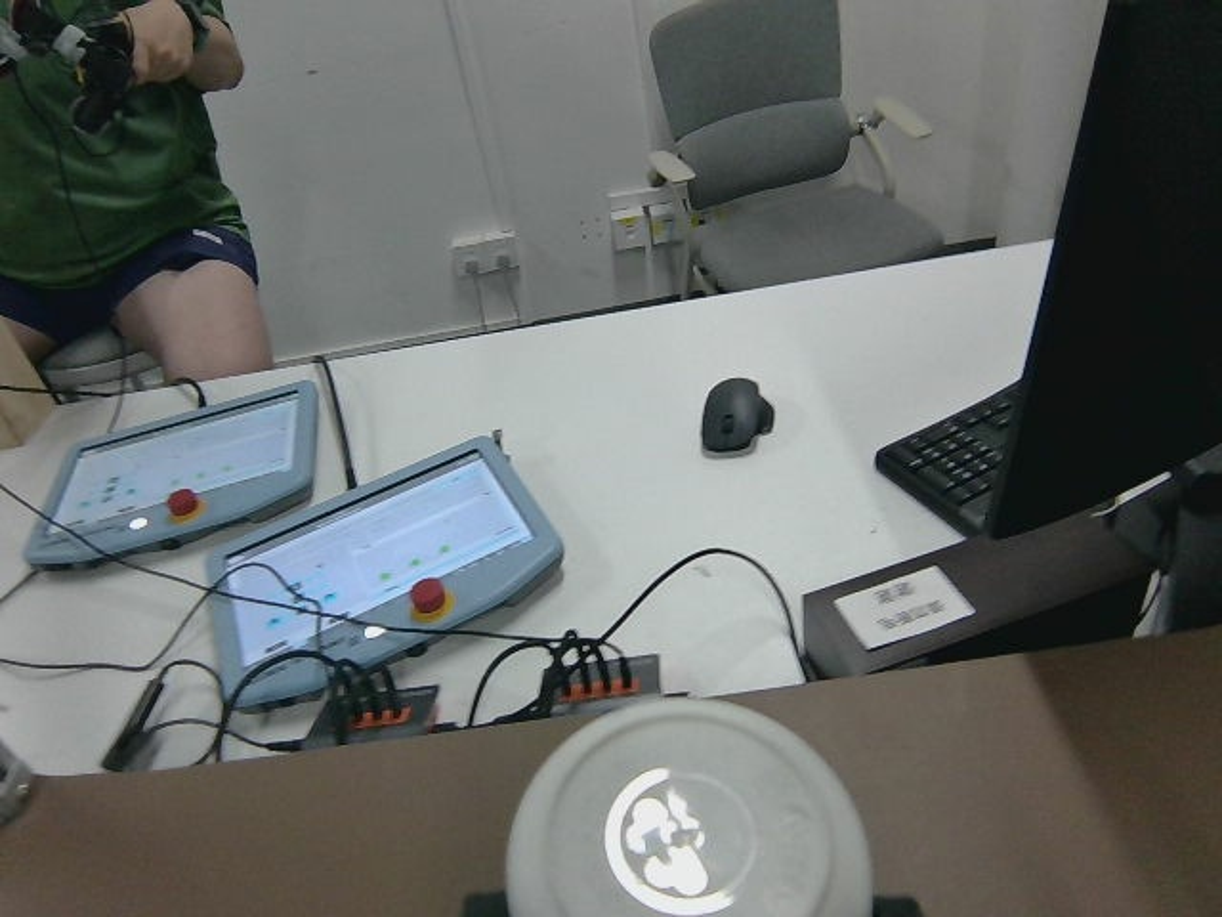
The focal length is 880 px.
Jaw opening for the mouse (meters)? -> 0.074 m
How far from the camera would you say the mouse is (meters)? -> 0.883 m
